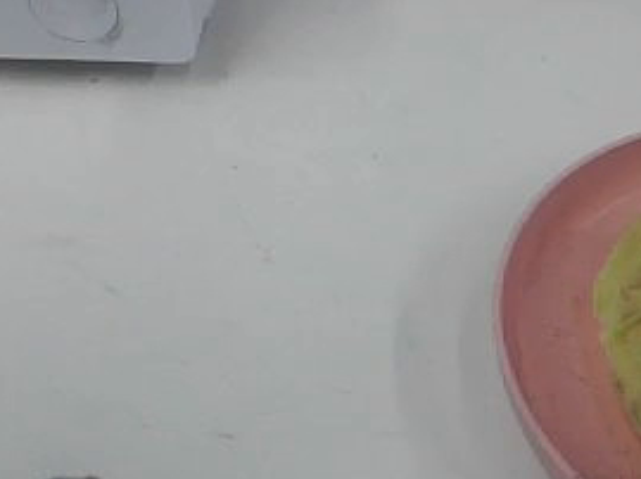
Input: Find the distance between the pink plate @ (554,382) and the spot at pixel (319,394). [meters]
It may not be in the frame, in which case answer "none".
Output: 0.084
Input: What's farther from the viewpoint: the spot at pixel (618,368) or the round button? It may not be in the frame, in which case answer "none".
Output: round button
